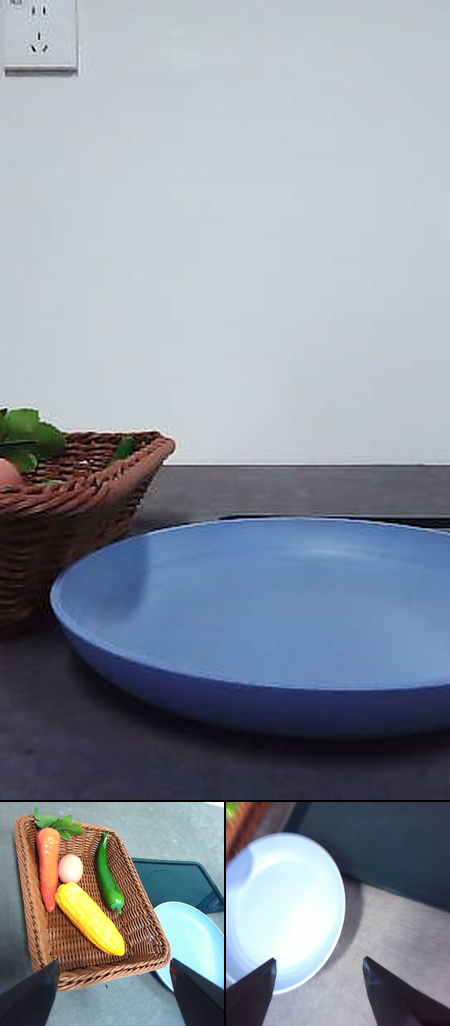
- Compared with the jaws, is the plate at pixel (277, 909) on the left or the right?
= left
